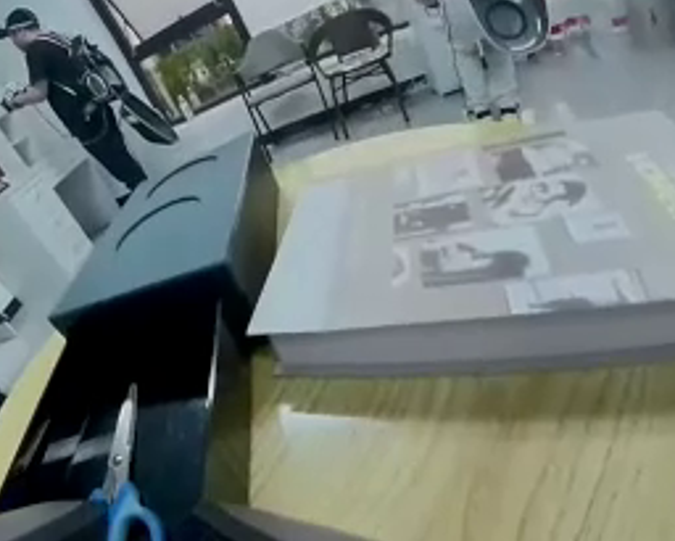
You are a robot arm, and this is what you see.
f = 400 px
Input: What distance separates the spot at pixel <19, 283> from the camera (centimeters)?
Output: 210 centimetres
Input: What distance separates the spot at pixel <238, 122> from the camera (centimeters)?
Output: 292 centimetres
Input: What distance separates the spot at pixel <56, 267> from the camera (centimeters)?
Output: 206 centimetres
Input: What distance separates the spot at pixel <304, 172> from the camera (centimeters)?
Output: 45 centimetres
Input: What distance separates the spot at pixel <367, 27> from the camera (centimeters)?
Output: 243 centimetres
